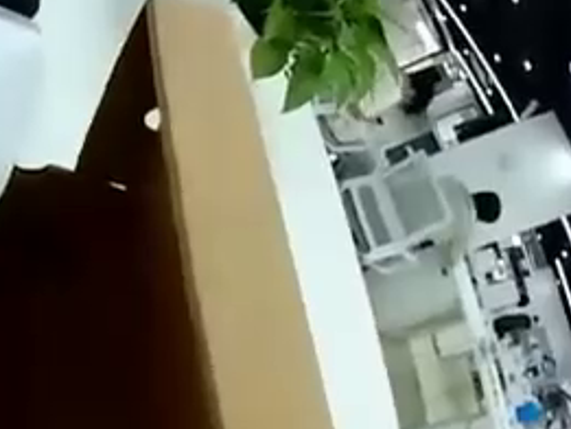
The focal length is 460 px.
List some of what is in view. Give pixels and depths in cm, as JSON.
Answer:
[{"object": "lid", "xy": [211, 320], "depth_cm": 11.6}]

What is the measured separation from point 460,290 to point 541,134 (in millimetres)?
2979

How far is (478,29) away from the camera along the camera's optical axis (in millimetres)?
5427

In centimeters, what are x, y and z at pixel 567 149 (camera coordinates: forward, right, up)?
(459.4, 322.0, 89.1)

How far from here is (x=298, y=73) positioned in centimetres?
64.6

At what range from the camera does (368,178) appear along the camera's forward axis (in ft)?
8.62

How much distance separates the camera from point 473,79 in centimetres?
530.5

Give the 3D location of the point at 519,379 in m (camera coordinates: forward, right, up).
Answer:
(4.417, 2.634, -1.706)

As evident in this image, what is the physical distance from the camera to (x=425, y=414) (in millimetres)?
3620

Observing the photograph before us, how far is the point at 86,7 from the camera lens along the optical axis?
516 millimetres

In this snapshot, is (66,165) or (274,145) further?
(274,145)

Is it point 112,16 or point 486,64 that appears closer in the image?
point 112,16

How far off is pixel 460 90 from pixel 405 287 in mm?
3443

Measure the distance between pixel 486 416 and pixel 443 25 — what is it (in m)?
4.92

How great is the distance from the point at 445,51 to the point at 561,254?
2.87 m

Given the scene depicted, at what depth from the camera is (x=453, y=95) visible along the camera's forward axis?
537.9 cm

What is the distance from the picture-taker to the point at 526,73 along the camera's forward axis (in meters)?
4.91
